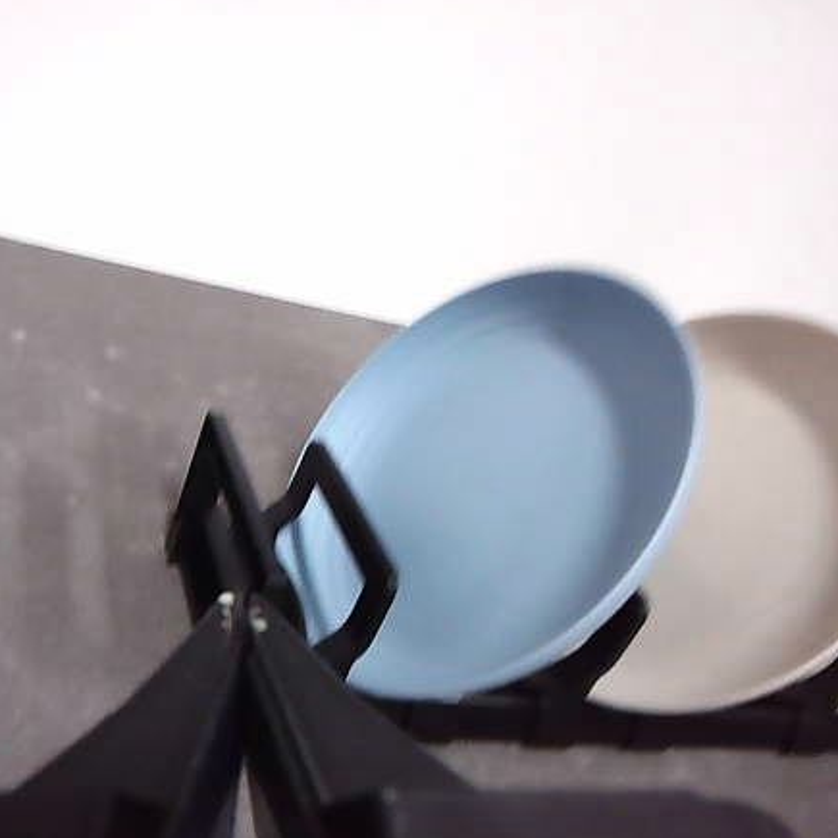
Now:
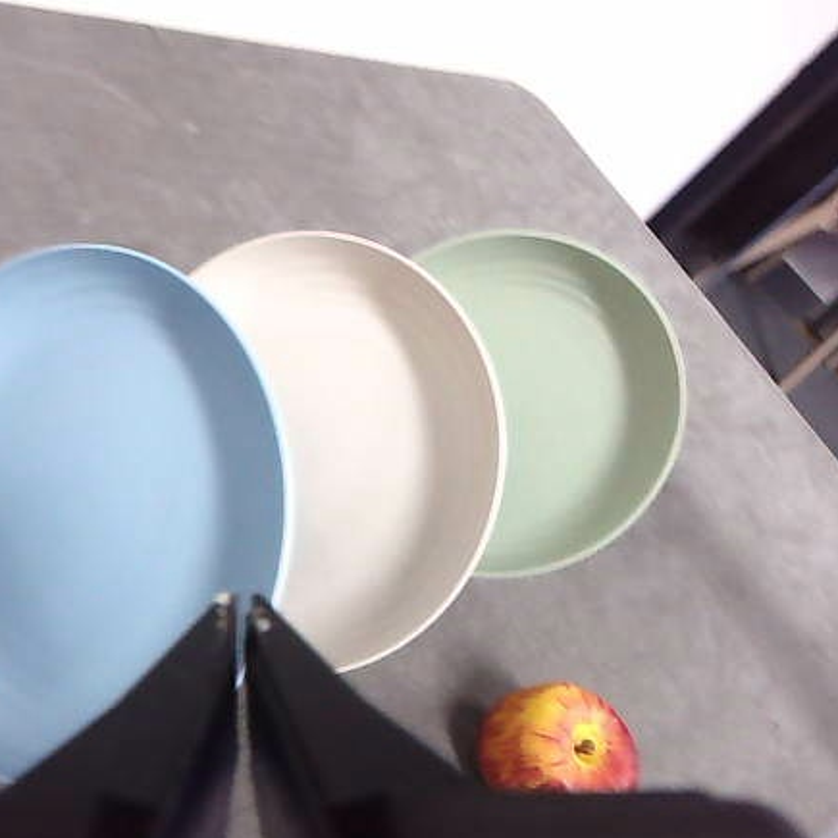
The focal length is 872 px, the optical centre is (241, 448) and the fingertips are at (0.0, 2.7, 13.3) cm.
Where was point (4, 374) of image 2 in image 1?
[418, 405]
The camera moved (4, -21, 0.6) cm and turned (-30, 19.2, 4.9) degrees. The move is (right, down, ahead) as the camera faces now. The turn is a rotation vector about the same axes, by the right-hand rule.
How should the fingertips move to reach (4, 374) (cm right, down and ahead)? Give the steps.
In image 1: (418, 405)
Lens distortion: small
Without the rotation = (418, 405) rotated by (30, -19.2, -4.9) degrees = (93, -120)
Shift in y = -120 − 374 = -494 px
Pixels from centre = -120 − 448 = -568 px
Depth = (focal length × move down − pixels from centre × move ahead) ÷ shift = (872 × (-21) − (-568) × 0.6) ÷ (-494) = (-18312 − (-340.8)) ÷ (-494) = -17971.2 ÷ (-494) = 36.4 cm
Right of the camera = (x − centre x) × depth ÷ focal length = (4 − 241) × 36.4 ÷ 872 = -9.9 cm
Down from the camera = (y − centre y) × depth ÷ focal length = (374 − 448) × 36.4 ÷ 872 = -3.1 cm
Offset = (right, down, depth) − fingertips = (-9.9, -3.1, 36.4) − (0.0, 2.7, 13.3) = (-9.9, -5.8, 23.1) cm
Between the fingers? no
